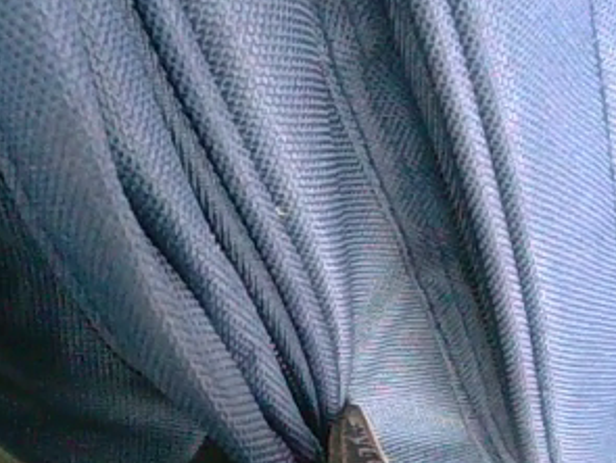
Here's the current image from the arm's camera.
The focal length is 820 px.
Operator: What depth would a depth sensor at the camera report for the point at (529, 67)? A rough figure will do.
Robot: Approx. 13 cm
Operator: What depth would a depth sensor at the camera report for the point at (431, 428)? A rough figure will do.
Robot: Approx. 16 cm
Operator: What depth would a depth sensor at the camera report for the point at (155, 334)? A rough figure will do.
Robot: Approx. 11 cm
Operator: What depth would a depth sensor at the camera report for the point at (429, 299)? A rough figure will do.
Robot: Approx. 15 cm
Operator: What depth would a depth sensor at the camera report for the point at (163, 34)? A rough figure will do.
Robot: Approx. 11 cm
